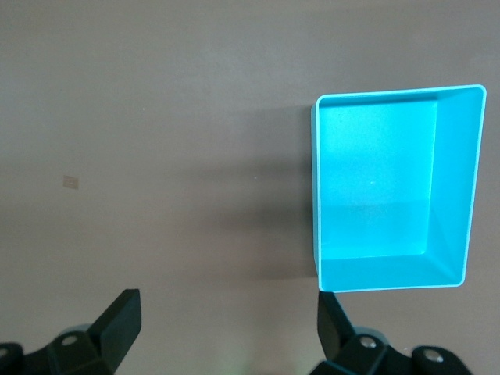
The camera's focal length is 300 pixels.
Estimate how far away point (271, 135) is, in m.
0.55
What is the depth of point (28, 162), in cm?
56.6
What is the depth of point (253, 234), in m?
0.59
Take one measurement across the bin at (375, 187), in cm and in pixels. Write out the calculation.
Real span ≈ 24.5 cm
Edge pixels: (313, 190), (475, 187)
Apparent span = √((475 − 313)² + (190 − 187)²) = 162 px
